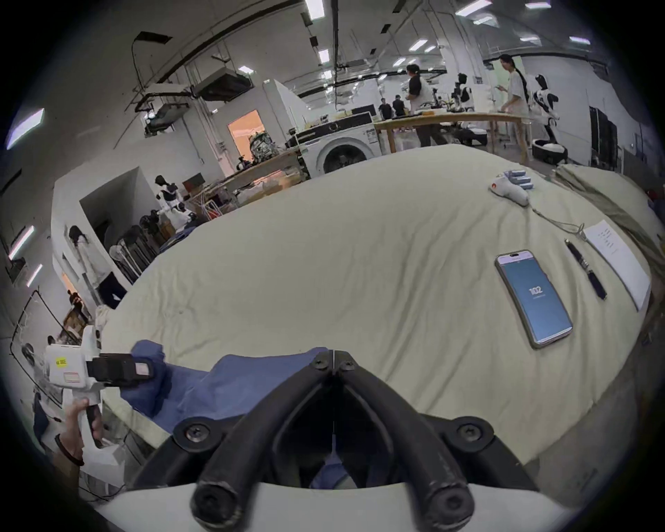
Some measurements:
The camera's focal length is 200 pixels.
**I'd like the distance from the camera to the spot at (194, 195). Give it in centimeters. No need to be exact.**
Approximately 413 cm.

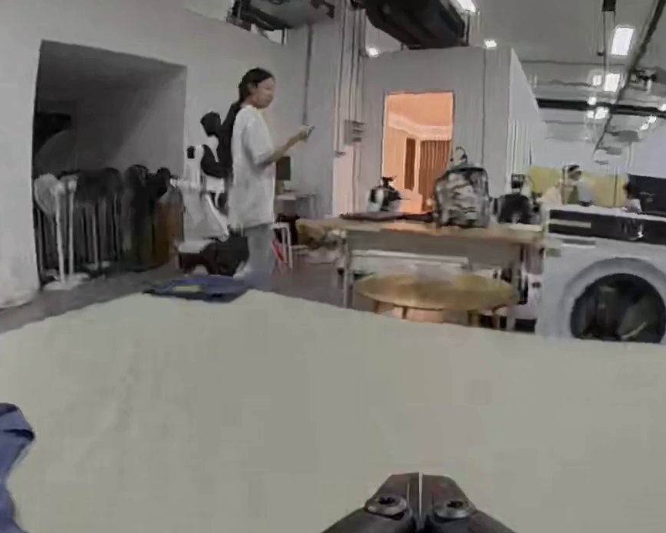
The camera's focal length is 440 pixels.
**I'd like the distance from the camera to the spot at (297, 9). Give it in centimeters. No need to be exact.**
Approximately 550 cm.

